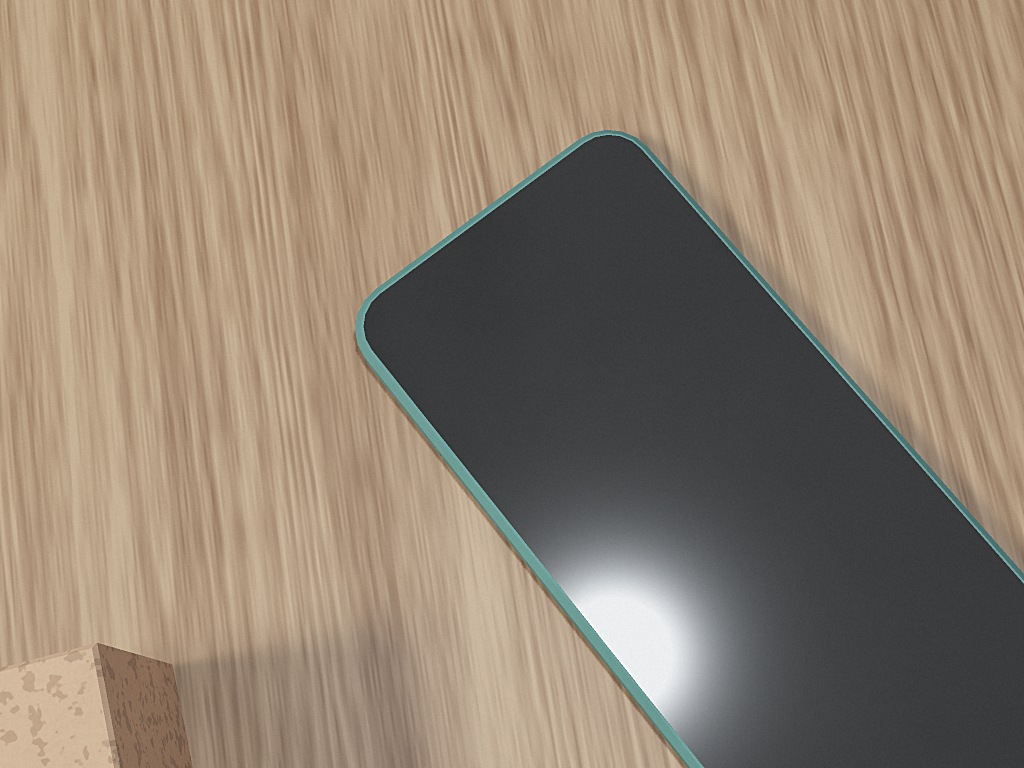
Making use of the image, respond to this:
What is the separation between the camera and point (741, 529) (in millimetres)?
294

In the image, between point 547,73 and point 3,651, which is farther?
point 547,73

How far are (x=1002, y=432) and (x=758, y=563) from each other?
6.2cm

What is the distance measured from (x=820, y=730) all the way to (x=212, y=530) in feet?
0.429

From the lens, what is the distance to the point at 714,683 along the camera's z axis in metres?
0.286

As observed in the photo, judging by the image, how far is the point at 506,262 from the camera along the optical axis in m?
0.309

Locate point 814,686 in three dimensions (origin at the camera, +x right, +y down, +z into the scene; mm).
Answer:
(60, 60, 286)

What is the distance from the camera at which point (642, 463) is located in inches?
11.71

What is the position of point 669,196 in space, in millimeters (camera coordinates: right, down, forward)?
(34, -41, 313)

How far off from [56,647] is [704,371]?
14.6 centimetres

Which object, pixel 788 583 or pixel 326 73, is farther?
pixel 326 73

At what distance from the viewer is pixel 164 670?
287 millimetres

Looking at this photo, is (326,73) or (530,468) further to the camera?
(326,73)

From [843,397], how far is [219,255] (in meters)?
0.139

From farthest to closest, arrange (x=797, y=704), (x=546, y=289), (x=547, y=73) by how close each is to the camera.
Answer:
(x=547, y=73) > (x=546, y=289) > (x=797, y=704)

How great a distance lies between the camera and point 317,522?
0.994 ft

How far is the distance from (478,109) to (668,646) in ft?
0.418

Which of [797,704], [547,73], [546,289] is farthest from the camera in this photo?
[547,73]

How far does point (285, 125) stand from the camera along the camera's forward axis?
326 mm

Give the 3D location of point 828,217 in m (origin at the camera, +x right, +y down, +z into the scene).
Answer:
(0.070, -0.037, 0.320)

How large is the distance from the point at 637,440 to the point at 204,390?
0.307ft

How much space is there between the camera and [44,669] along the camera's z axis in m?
0.241

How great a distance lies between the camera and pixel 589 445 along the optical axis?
0.979 ft
